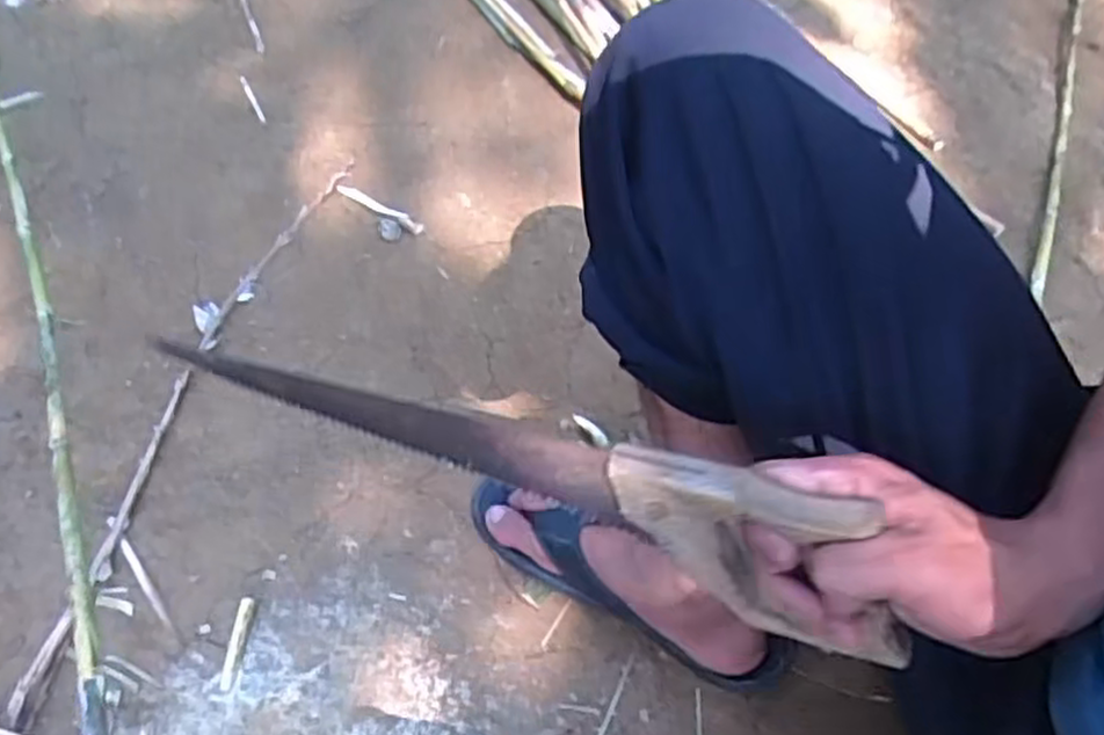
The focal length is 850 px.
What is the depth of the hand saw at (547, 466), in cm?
43.1
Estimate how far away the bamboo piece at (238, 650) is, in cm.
67.9
